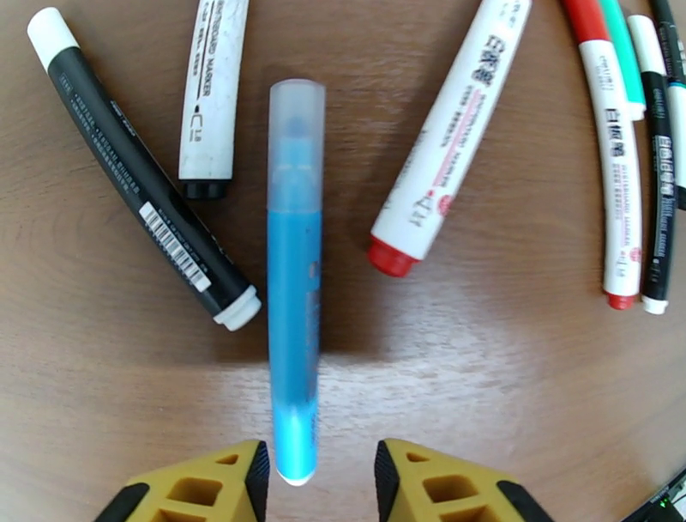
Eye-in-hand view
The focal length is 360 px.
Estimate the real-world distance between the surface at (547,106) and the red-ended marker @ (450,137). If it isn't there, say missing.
2.1 inches

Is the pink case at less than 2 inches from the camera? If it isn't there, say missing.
missing

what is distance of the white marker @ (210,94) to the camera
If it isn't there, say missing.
3.3 inches

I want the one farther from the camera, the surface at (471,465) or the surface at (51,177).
the surface at (51,177)

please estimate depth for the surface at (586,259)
4.5 inches

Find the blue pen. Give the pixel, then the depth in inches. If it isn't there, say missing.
(294,300), 3.9 inches

